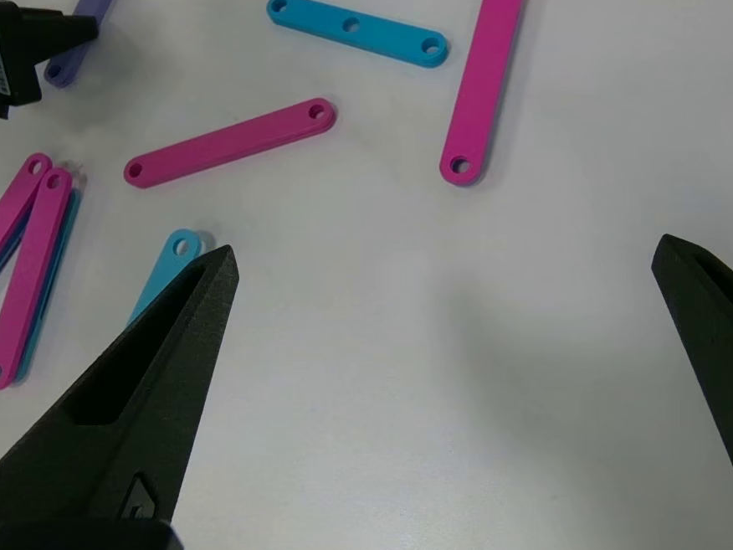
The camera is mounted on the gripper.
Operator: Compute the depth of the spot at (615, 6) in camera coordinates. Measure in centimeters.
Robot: The depth is 27.1 centimeters.
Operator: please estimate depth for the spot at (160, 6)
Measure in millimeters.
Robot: Depth: 366 millimeters.
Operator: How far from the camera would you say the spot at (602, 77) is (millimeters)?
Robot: 262 millimeters.
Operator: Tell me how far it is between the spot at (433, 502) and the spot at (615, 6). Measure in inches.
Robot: Best guess: 10.2 inches.
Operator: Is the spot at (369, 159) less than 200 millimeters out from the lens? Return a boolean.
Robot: false
